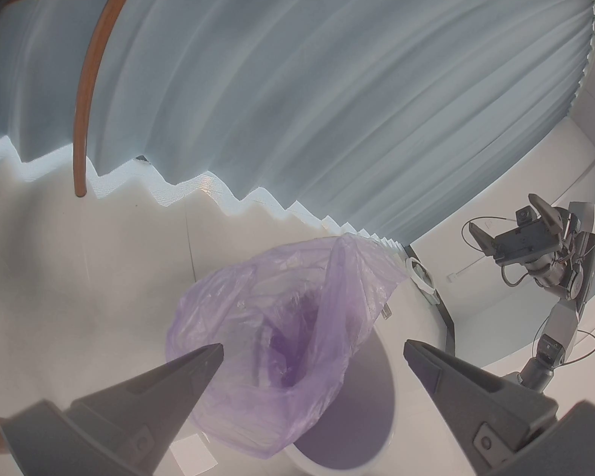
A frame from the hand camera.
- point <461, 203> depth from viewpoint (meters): 1.538
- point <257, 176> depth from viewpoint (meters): 0.541
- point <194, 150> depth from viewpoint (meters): 0.397
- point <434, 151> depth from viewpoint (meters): 0.732
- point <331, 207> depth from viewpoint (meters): 0.859
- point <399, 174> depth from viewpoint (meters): 0.812
